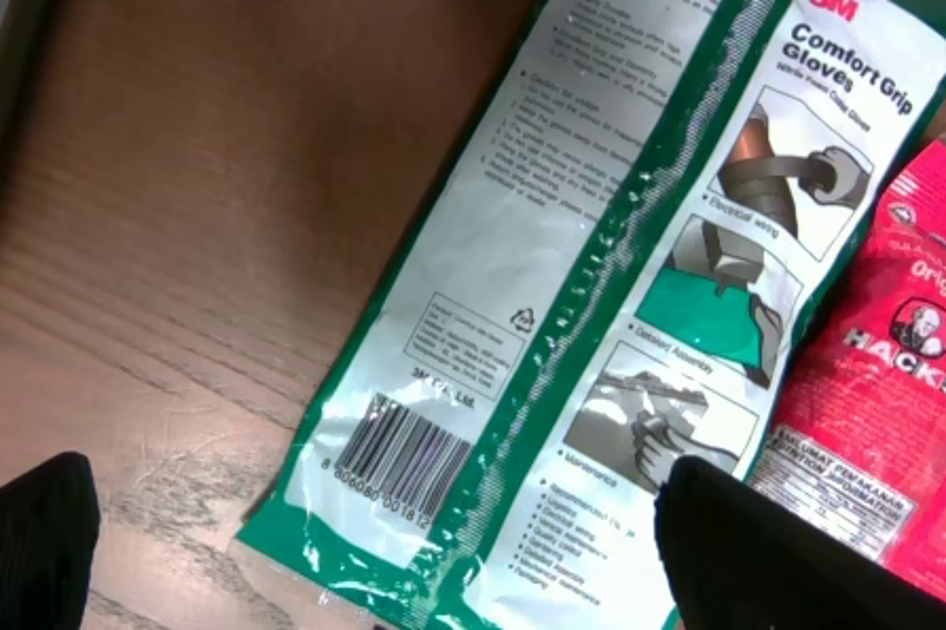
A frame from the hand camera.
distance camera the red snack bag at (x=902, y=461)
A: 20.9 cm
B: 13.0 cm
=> A: 20.9 cm
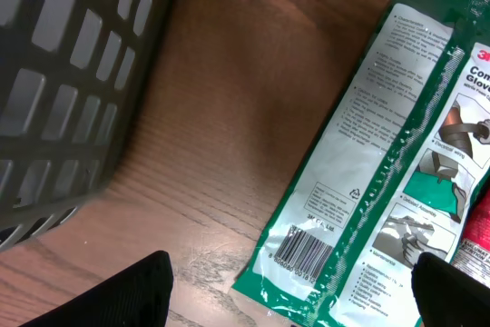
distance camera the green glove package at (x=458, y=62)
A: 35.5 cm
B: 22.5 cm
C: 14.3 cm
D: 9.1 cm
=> B: 22.5 cm
